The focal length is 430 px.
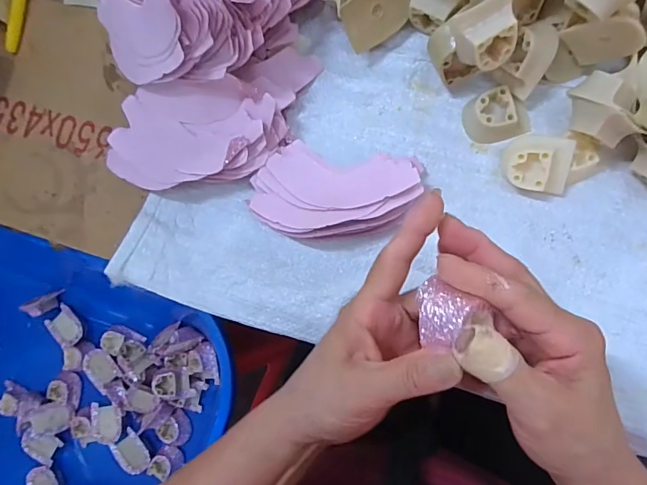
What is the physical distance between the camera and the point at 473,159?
354 mm

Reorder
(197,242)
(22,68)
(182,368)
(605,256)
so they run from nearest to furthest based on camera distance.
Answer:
(605,256) < (197,242) < (22,68) < (182,368)

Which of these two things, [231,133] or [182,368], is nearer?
[231,133]

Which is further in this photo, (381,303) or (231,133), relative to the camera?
(231,133)

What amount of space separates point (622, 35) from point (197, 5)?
28.4 centimetres

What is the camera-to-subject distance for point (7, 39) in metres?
0.45

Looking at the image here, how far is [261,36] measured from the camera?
346mm

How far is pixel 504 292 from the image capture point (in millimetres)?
209

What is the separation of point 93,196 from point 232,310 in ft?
0.54

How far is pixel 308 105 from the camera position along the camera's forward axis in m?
0.39

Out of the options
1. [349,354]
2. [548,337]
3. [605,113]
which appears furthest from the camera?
[605,113]

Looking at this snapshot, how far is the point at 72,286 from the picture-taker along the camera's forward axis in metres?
0.66

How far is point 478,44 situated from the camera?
0.960 ft

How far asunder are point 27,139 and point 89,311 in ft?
1.01

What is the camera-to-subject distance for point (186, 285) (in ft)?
1.25

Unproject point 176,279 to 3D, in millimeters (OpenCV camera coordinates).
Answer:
(-126, 34, 381)

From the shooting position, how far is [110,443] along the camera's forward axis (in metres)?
0.59

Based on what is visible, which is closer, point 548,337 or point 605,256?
point 548,337

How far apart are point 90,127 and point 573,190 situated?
1.394 feet

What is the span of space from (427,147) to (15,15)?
1.341 ft

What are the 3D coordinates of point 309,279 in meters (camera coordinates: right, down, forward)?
(-0.011, 0.032, 0.366)

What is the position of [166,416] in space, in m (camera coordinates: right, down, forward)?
(-0.211, 0.238, 0.582)

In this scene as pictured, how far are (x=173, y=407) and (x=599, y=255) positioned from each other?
21.21 inches
